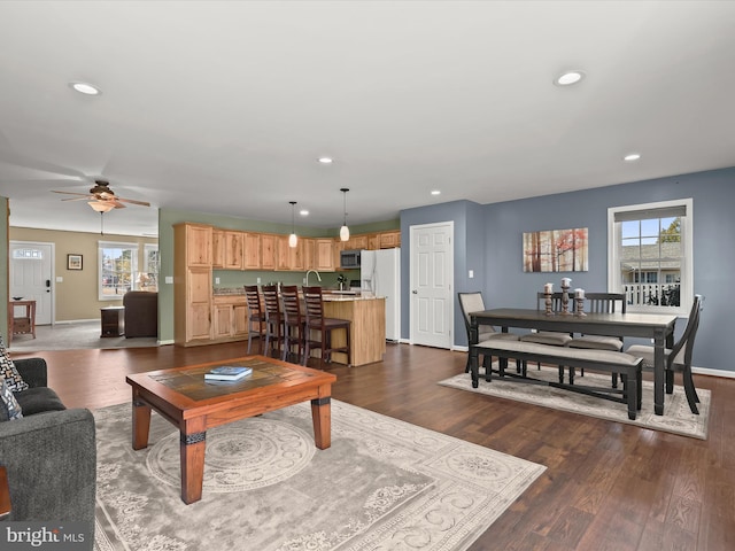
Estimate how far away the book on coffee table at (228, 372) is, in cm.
260.2
